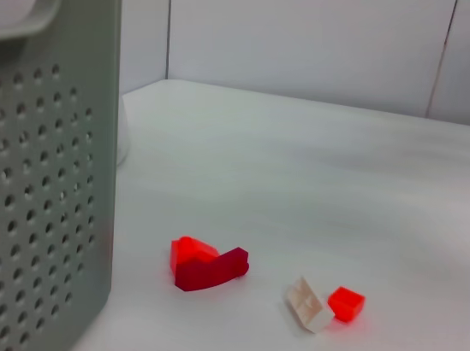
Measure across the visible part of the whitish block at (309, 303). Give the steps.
Actual size ≈ 1.5 cm
Edges: (297, 315), (317, 298)
Size in pixels = √((317 - 297)² + (315 - 298)²) = 26 px
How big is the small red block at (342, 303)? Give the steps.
Actual size ≈ 1.9 cm
Edges: (329, 297), (360, 312)
Size in pixels = √((360 - 329)² + (312 - 297)²) = 34 px
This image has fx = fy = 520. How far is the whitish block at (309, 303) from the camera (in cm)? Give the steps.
Distance = focal length · actual size / size in pixels = 520 · 1.5 / 26 = 30.0 cm
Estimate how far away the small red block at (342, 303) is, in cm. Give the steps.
Distance = focal length · actual size / size in pixels = 520 · 1.9 / 34 = 29.1 cm
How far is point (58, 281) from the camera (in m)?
0.227
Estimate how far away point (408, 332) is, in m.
0.293
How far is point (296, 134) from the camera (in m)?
0.608
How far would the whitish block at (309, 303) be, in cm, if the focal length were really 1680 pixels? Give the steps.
Distance = focal length · actual size / size in pixels = 1680 · 1.5 / 26 = 96.9 cm
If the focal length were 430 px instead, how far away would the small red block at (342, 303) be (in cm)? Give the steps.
Distance = focal length · actual size / size in pixels = 430 · 1.9 / 34 = 24.0 cm
